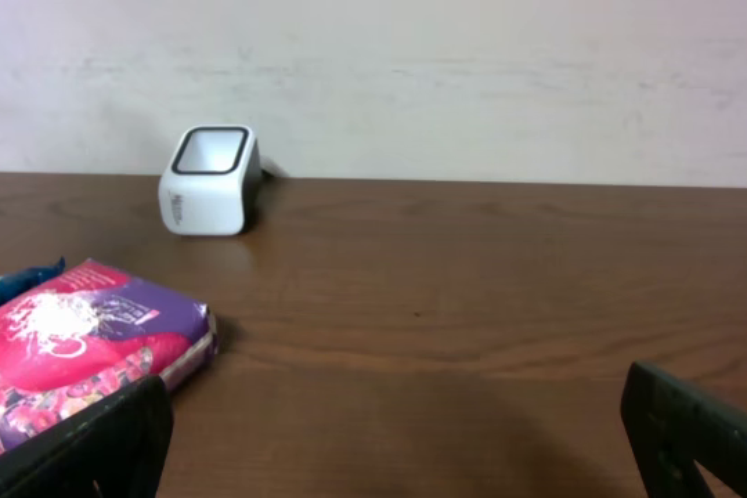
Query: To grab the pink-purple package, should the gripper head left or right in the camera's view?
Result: left
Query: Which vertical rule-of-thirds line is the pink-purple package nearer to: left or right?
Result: left
